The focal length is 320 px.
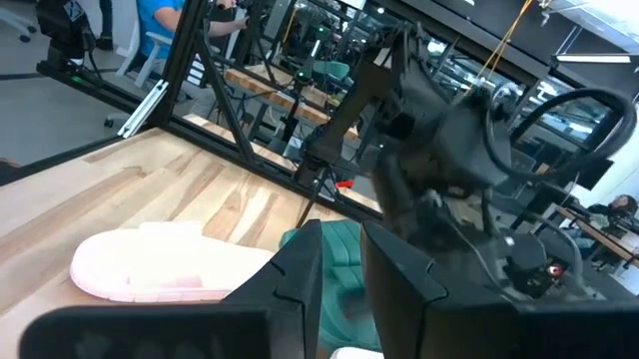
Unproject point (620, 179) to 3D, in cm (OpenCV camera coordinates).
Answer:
(313.8, 1.0, 332.7)

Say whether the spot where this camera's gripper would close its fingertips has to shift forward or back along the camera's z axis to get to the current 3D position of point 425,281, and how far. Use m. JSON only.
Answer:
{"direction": "back", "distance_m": 0.045}

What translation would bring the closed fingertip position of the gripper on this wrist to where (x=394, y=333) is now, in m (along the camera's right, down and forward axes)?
(0.007, 0.017, -0.035)

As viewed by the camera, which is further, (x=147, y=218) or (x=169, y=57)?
(x=169, y=57)

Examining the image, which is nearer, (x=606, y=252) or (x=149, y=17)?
(x=149, y=17)

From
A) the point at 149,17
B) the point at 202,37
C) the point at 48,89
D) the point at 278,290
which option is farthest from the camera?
the point at 48,89

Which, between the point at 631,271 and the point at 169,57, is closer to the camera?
the point at 169,57

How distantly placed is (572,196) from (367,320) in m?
4.119

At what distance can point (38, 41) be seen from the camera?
3075 mm

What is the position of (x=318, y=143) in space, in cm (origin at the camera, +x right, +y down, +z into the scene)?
(0.1, -7.7, 71.3)

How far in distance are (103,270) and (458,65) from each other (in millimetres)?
4248

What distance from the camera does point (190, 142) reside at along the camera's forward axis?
2.454ft

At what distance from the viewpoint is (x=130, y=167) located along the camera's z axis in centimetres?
55.9

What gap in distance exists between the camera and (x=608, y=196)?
3337mm

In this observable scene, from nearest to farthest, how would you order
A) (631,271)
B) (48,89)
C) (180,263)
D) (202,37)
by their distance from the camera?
(180,263) < (202,37) < (48,89) < (631,271)

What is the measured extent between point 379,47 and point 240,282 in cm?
41.1

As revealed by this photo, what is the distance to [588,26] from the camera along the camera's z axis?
11.474ft

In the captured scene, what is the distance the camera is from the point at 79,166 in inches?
19.65

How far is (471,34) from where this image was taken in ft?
12.160

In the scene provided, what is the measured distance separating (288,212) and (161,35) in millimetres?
1944

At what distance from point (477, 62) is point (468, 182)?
4232 millimetres

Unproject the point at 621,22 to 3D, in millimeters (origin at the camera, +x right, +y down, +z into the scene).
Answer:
(3057, -1565, 3243)

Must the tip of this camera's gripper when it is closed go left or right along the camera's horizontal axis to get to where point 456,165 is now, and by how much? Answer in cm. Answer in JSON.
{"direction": "right", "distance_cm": 9.3}

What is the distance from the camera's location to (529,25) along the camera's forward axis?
363.4 centimetres

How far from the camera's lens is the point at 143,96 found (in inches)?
30.72

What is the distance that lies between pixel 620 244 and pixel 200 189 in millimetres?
3615

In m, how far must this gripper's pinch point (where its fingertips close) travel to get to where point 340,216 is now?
0.666
